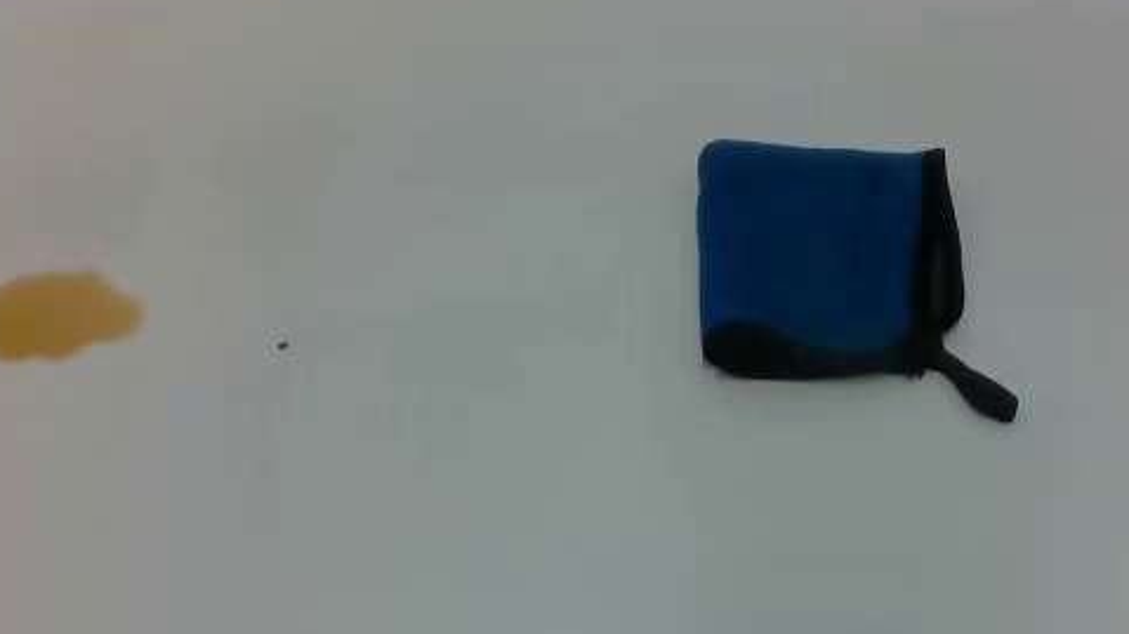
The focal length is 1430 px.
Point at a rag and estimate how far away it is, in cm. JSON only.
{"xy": [816, 251], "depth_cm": 60.0}
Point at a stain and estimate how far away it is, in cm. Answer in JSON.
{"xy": [53, 317], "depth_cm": 59.5}
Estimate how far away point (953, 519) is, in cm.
55.0
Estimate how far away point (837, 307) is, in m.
0.59
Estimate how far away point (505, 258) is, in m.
0.61
